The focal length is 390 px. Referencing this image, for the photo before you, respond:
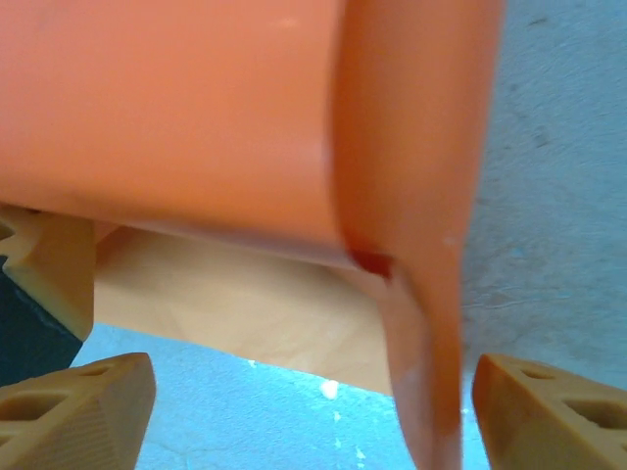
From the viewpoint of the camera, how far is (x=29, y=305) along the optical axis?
0.09 metres

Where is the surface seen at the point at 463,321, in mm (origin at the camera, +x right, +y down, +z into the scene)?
(46, 27, 115)

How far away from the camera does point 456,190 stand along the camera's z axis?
0.364 ft

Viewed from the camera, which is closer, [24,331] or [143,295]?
[24,331]

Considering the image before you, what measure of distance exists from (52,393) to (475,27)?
0.13 m

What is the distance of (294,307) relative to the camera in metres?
0.14

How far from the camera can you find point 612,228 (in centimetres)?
9.9

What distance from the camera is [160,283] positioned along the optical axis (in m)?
0.16

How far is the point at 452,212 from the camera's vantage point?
0.367 ft

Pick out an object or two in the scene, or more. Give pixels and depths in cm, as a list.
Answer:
- small gift box [225,304]: 14.5 cm

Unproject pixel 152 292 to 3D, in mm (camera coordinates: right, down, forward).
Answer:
(-65, 24, 158)

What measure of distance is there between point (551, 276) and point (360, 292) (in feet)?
0.18

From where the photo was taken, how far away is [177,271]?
15.2 centimetres

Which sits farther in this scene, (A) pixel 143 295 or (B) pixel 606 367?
(A) pixel 143 295

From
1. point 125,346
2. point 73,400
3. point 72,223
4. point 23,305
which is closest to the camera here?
point 73,400

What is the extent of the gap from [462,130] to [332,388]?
0.306 feet

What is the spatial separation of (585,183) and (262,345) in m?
0.11

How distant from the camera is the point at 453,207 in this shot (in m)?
0.11
